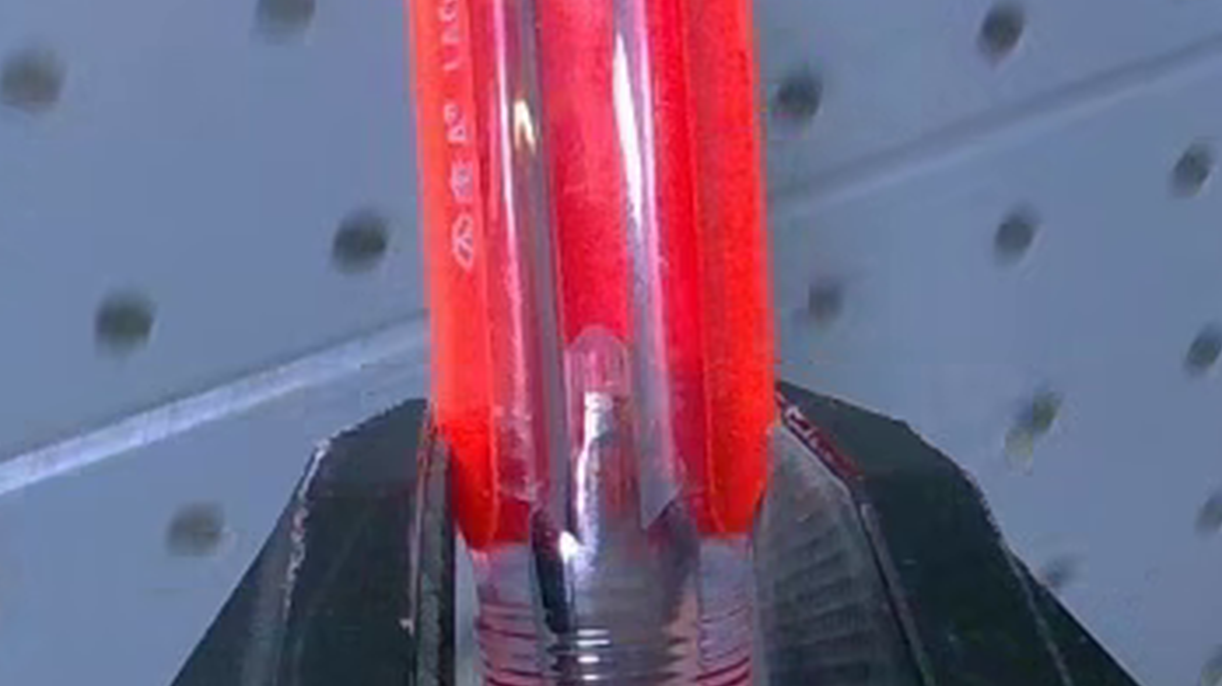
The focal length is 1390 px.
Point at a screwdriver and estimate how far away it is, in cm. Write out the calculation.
Position in the image: (586, 82)
Opposite edges: (432, 359), (771, 337)
Span in the image = √((771 − 432)² + (359 − 337)²) = 340 px
Actual span ≈ 2.2 cm
Distance from the camera = focal length × actual span ÷ span in the image = 1390 × 2.2 ÷ 340 = 9.0 cm
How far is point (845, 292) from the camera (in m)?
0.169
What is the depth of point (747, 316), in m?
0.088
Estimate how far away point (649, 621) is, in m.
0.087
